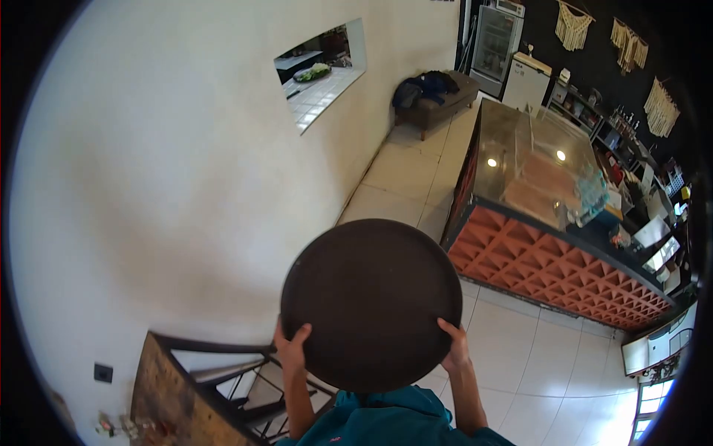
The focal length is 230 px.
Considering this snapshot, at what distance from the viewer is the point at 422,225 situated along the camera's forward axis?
1.722 m

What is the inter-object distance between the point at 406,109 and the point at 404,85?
26.1 cm

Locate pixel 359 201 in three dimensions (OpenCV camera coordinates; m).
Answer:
(0.006, -0.209, 1.907)

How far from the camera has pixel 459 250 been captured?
4.114 feet

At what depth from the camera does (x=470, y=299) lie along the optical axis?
1.399 metres

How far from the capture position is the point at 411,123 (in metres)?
2.169

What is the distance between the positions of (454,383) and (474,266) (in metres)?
1.134

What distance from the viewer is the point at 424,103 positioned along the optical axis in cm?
180.7

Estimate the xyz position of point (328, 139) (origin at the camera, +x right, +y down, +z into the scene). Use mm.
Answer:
(-176, -510, 1256)

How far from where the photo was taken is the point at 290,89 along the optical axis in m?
1.236

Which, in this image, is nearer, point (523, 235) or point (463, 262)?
point (523, 235)

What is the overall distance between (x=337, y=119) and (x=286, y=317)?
1169mm

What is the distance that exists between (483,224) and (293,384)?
0.966 m

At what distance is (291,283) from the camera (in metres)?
0.397

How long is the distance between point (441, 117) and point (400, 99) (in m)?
0.456

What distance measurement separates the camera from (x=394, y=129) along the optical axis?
220.7 centimetres

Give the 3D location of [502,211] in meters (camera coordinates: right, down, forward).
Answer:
(0.575, -0.061, 0.775)

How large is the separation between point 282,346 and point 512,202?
823 mm

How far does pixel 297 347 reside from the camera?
35.8 cm
